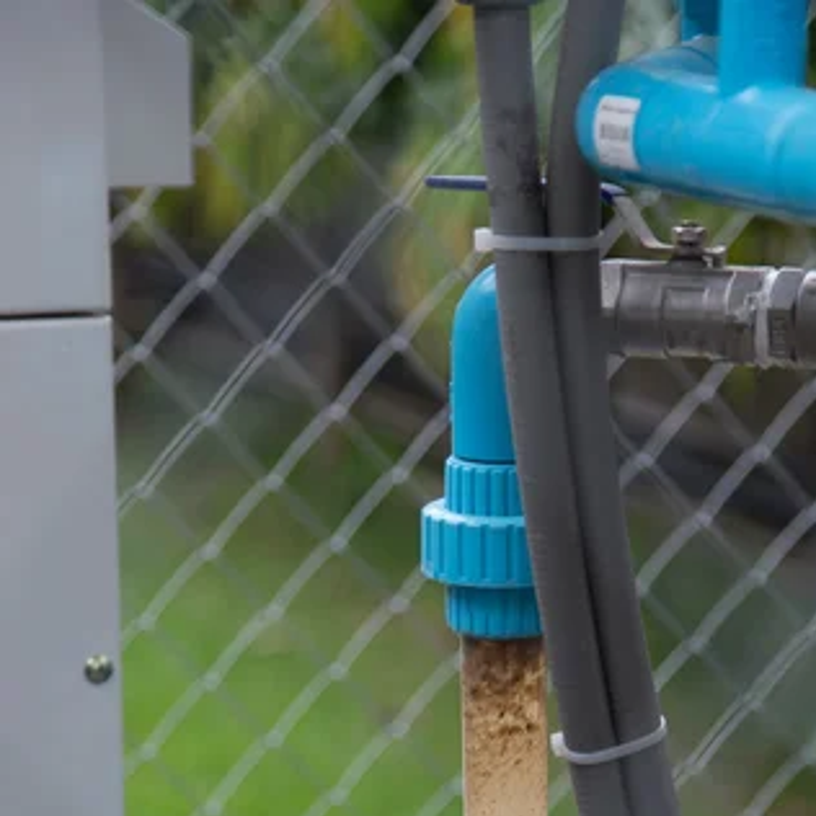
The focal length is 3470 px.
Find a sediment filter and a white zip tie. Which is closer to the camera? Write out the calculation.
Sediment filter: at (504, 760), depth ~ 154.1 cm
White zip tie: at (533, 244), depth ~ 139.6 cm
Comparison: 139.6 < 154.1
Closer: white zip tie
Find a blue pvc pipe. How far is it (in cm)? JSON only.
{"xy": [726, 138], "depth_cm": 117.8}
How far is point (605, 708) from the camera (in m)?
1.465
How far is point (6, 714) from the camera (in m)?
1.523
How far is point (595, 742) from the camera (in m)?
1.468
